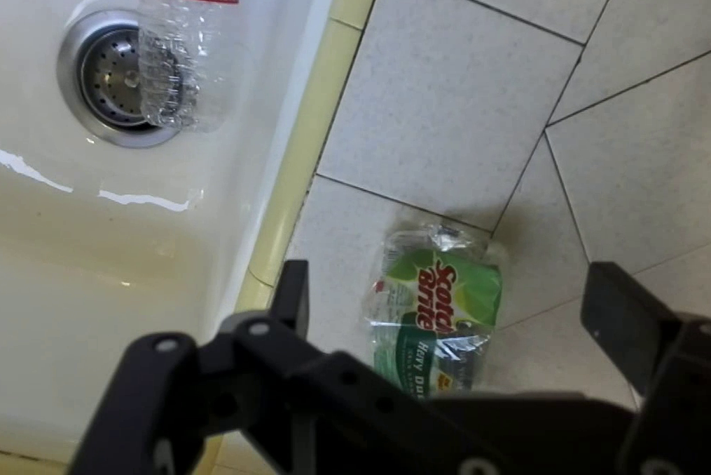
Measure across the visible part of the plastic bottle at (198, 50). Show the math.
Physical size ≈ 8.0 cm
Endpoints: (140, 50), (238, 50)
Apparent size = 238 - 140 = 98 px
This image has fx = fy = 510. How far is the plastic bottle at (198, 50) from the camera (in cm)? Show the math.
Distance = focal length · physical size / apparent size = 510 · 8.0 / 98 = 41.6 cm
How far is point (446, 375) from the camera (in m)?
0.291
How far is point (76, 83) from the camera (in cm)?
44.4
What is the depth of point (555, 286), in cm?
30.7
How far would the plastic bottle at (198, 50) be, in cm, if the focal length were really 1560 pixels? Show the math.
Distance = focal length · physical size / apparent size = 1560 · 8.0 / 98 = 127.3 cm
